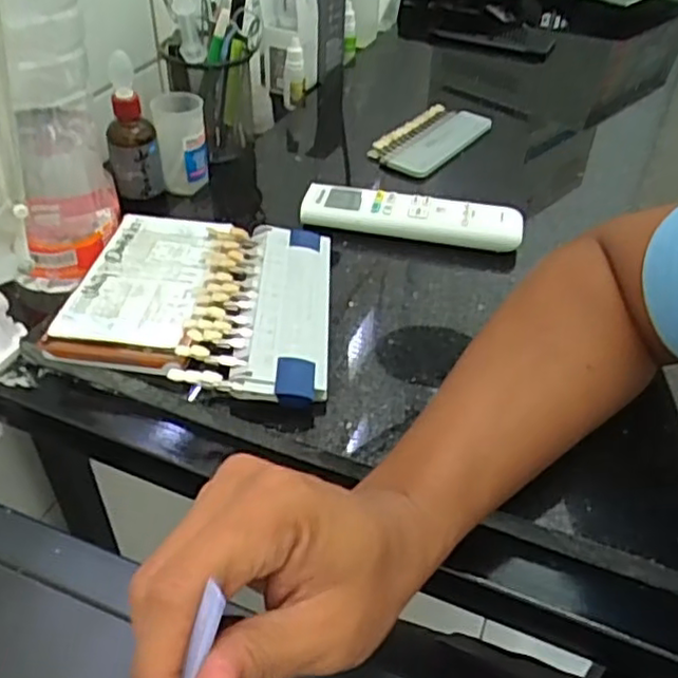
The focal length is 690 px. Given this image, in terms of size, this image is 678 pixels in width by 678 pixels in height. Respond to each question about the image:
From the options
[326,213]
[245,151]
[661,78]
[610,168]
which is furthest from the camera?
[610,168]

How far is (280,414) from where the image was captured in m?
0.419

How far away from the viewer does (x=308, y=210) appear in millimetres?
566

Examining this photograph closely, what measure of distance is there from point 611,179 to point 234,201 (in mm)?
1184

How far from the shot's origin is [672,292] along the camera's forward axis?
35.8 centimetres

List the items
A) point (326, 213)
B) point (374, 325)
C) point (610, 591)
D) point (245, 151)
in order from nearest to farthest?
point (610, 591) → point (374, 325) → point (326, 213) → point (245, 151)

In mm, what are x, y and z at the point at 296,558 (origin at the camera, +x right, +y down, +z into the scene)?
(-15, 79, 247)

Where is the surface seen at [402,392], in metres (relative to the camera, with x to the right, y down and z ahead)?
(0.041, 0.034, 0.437)

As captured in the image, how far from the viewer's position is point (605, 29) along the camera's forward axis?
1081mm

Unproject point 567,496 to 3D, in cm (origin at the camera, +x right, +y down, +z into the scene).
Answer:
(12.8, 8.8, 38.4)

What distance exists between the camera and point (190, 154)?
628 mm

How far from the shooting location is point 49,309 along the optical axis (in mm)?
546

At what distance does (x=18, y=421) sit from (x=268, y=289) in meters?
0.188

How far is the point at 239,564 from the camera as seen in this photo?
0.229 meters

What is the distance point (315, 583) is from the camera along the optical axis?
250 mm

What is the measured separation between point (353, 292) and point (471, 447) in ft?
0.672

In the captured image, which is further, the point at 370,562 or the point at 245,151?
the point at 245,151

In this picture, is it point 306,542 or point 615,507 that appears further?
point 615,507

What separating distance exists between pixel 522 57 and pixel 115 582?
83.3 cm

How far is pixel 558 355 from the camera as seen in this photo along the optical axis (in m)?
0.370

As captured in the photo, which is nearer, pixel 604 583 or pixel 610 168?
pixel 604 583

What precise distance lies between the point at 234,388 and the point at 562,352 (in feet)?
0.622

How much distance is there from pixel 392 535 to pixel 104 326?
0.838 ft
